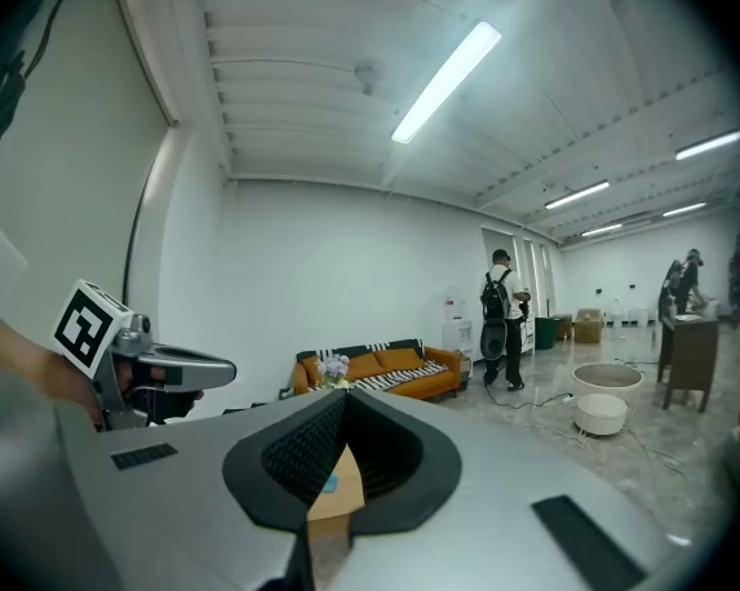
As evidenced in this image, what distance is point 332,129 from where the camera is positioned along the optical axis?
159.4cm

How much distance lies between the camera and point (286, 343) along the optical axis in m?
1.974

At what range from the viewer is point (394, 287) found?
250.8 centimetres

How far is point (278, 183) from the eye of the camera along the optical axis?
206.5 cm

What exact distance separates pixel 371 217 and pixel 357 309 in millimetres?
1218

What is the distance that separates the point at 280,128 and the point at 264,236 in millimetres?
1164

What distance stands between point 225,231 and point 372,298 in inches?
74.86

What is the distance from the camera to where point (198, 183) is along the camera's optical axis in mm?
1103

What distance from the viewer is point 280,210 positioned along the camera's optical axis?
6.750ft

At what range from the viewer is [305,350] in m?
2.044

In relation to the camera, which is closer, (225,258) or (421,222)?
(225,258)

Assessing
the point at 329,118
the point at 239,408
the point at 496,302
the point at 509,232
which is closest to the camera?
the point at 329,118

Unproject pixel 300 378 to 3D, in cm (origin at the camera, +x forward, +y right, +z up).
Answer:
(154.2, -58.9, -72.1)

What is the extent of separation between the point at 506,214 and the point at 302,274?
406.5 cm

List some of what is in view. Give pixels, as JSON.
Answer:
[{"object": "blue trash", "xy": [331, 481]}]

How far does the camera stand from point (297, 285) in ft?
6.803

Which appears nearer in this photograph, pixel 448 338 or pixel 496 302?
pixel 496 302

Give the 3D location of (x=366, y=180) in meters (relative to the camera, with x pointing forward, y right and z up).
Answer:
(2.351, -0.028, 1.515)
